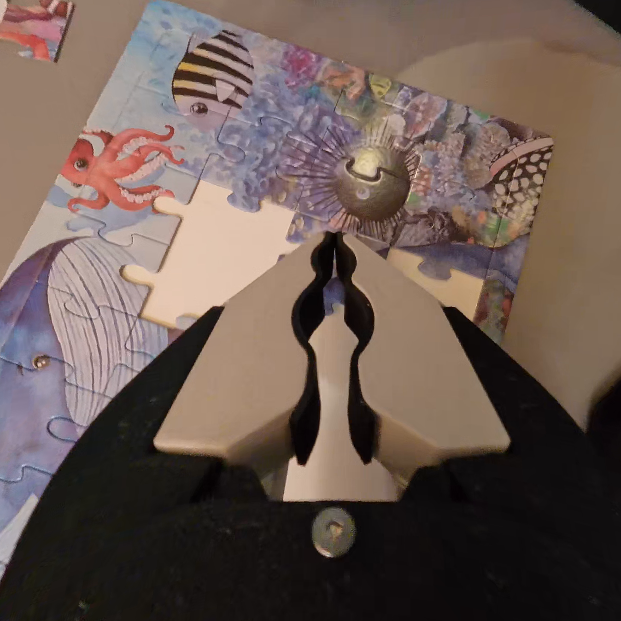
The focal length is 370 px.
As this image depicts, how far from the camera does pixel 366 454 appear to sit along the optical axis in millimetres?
153

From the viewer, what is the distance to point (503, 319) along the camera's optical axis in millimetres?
164

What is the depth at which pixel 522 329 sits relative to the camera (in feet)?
0.538

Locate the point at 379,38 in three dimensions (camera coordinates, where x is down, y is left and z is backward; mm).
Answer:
(-141, -36, -177)

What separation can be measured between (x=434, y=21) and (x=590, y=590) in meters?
0.230

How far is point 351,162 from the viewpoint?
0.172 metres

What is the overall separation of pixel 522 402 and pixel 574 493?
1.7 cm

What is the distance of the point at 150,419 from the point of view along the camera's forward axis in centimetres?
7.4

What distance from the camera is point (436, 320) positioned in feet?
0.299

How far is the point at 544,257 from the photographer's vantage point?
0.166 meters

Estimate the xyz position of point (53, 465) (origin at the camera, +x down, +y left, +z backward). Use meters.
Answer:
(0.060, 0.102, -0.164)

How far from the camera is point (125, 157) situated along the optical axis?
0.573 ft

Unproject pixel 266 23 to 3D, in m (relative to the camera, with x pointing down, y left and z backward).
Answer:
(-0.148, 0.022, -0.180)

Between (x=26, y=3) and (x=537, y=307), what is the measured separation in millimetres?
290

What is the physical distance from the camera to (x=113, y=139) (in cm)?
17.6
